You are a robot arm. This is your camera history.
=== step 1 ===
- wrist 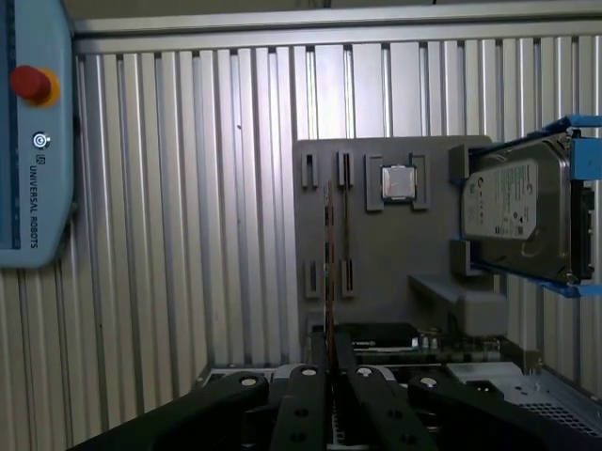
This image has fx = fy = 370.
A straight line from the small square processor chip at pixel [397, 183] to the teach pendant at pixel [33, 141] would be 35.5 centimetres long.
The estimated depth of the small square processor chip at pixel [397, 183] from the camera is 37.2 centimetres.
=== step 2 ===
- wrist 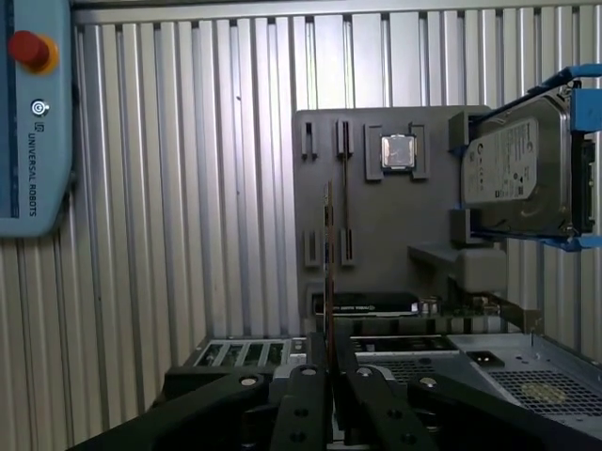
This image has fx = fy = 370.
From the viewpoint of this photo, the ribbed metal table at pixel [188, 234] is 39.3 centimetres away.
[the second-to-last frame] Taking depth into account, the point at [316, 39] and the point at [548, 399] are 41.6 centimetres apart.
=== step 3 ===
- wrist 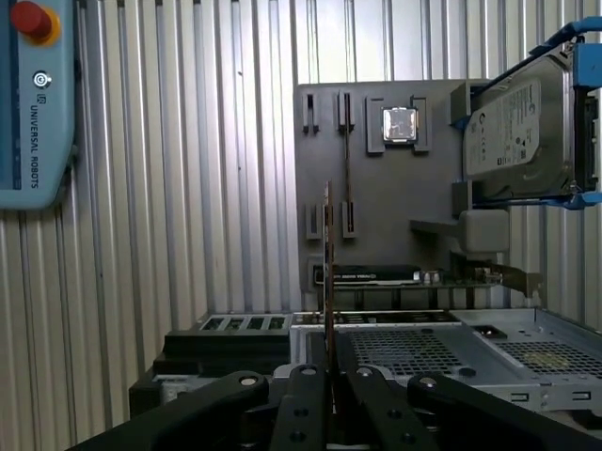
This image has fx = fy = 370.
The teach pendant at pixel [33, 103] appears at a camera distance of 34.9 centimetres.
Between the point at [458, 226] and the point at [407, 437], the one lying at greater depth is the point at [458, 226].
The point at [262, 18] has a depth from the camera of 38.3 centimetres.
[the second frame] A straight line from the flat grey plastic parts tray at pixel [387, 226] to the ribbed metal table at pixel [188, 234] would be 20.8 centimetres long.
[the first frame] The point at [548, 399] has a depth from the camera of 33.9 centimetres.
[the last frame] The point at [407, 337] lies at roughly 30.9 centimetres from the camera.
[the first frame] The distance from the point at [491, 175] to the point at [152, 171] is 32.9 centimetres.
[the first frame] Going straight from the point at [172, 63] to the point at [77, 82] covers 10.2 centimetres.
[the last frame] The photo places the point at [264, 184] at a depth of 39.0 centimetres.
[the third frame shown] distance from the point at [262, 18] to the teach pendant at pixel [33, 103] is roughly 23.9 centimetres
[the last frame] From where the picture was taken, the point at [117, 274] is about 39.5 centimetres away.
